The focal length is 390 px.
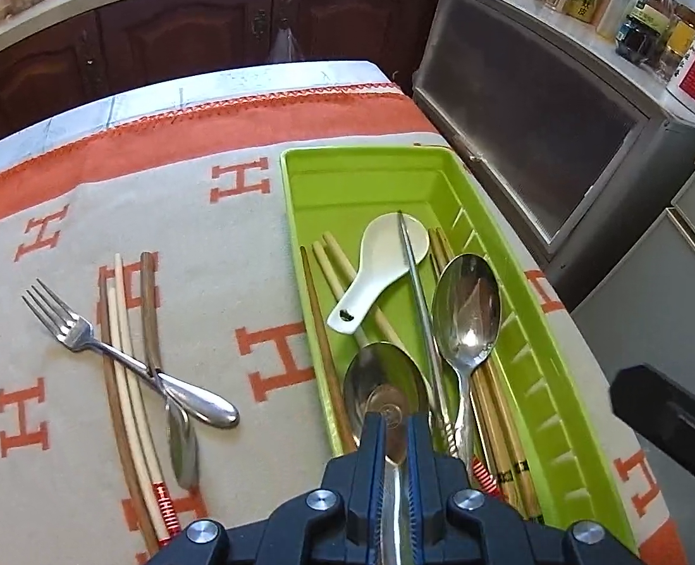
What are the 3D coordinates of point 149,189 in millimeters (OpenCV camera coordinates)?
(-157, -75, 273)

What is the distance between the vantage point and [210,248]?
0.243 m

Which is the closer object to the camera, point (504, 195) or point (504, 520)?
point (504, 520)

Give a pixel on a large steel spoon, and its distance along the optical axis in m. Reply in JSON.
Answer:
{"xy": [467, 307], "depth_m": 0.200}

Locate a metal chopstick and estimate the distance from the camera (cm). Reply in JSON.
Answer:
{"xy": [418, 295], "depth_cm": 21.6}

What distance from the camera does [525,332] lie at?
0.189 meters

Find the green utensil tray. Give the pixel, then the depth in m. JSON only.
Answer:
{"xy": [453, 165], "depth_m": 0.252}

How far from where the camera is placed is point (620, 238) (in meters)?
0.524

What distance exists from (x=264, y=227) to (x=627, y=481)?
0.946 feet

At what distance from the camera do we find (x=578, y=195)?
52.6 cm

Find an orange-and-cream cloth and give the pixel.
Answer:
(67, 219)

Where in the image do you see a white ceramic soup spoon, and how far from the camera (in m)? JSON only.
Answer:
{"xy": [389, 254], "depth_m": 0.234}

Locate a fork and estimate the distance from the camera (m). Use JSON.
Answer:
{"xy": [92, 339], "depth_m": 0.194}

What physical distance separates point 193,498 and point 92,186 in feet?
0.856

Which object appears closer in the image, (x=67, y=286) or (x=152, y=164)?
(x=67, y=286)

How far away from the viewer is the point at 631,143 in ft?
1.333

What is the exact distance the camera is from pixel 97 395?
0.178m

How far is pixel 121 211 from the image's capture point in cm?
25.8

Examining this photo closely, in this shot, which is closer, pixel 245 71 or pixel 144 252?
pixel 144 252

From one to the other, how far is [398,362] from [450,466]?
0.090 meters

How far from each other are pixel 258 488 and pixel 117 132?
0.346 metres

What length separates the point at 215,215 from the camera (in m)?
0.261

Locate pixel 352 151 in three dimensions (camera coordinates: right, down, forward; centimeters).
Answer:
(0.2, -8.6, 24.5)
